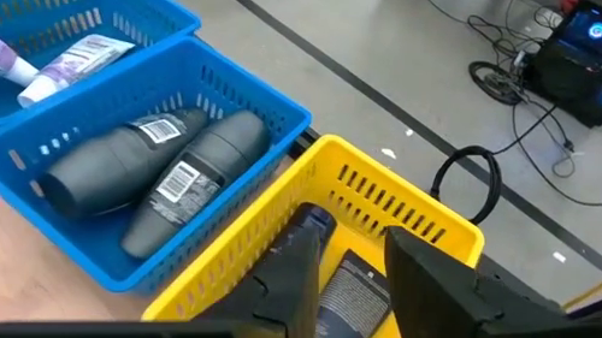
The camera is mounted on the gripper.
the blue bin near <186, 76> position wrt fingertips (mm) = left: 103 / up: 23 / forward: 194
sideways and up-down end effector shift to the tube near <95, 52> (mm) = left: 181 / up: 39
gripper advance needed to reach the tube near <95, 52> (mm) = 221
